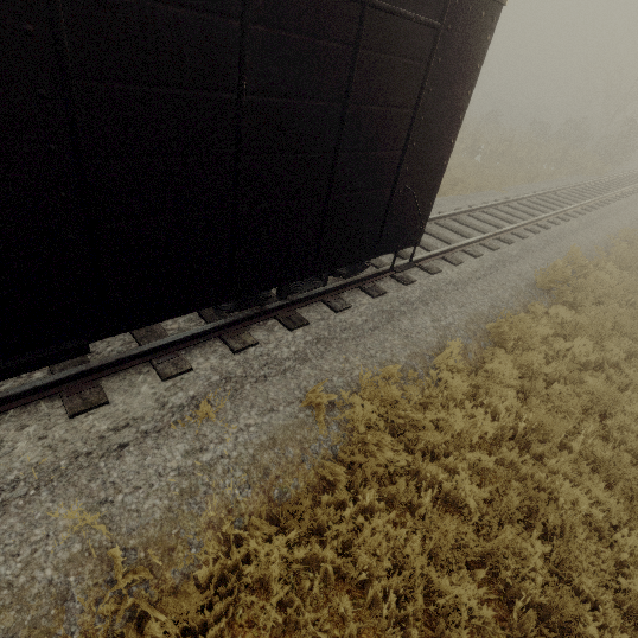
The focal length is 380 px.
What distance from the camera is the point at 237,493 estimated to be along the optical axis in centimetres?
413

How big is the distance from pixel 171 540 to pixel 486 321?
674cm

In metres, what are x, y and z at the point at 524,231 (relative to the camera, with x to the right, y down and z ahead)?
(6.74, -2.89, 12.52)

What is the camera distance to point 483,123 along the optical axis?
112ft

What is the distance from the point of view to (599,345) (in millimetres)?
7884

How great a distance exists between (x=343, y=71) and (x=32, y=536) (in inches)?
206

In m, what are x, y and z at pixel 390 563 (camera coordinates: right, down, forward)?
(0.69, 2.36, 3.79)

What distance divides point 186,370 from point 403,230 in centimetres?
403

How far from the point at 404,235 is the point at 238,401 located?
12.5 feet

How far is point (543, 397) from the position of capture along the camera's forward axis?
21.9 feet

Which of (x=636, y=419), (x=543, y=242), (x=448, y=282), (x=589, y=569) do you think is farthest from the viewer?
(x=543, y=242)

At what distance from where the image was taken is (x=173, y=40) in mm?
2652

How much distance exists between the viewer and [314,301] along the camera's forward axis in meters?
6.77

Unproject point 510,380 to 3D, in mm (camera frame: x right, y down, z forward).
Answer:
(3198, 1010, 6485)

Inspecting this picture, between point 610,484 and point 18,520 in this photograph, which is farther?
point 610,484

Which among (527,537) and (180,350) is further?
(180,350)

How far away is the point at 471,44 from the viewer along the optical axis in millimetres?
4907

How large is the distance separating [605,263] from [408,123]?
33.7 feet

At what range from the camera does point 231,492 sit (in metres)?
4.04

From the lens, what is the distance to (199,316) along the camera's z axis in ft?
19.6

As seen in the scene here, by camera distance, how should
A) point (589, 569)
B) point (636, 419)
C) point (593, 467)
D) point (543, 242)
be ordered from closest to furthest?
point (589, 569) → point (593, 467) → point (636, 419) → point (543, 242)

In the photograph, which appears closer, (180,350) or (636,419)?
(180,350)

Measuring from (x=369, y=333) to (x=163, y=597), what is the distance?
4.51 metres
